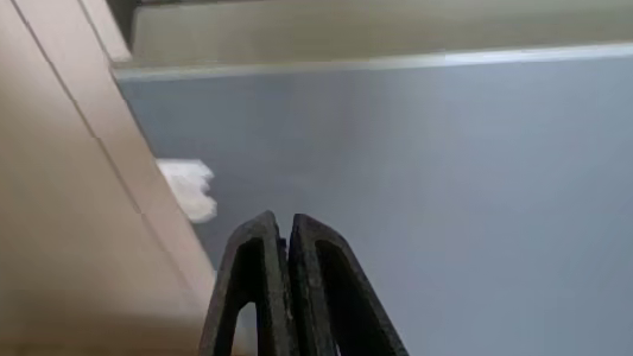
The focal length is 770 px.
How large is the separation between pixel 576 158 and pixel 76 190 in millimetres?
494

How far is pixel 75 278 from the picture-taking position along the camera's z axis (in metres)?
1.000

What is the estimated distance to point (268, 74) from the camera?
504 mm

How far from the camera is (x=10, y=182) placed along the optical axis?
2.589 ft

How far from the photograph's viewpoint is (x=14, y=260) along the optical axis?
3.164 feet

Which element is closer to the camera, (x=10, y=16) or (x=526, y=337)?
(x=10, y=16)

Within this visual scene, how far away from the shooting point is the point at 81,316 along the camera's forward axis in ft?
3.702

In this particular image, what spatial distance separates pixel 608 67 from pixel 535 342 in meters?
0.455

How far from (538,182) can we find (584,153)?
0.141ft

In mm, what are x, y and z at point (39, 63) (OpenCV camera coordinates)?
(-230, -95, 626)

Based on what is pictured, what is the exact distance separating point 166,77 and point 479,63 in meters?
0.198

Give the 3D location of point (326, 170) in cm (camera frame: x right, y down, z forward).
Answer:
(0.5, -0.5, 59.6)

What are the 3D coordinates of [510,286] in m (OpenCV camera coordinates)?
(0.182, 0.105, 0.752)

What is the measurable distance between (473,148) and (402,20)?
0.114 metres

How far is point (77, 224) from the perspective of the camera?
0.869 meters

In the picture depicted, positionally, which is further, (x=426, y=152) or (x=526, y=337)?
(x=526, y=337)

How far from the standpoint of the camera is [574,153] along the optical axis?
0.568 m

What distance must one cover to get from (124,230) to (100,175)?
12.0cm

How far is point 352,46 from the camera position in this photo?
0.501 m

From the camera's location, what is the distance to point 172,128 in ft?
1.829
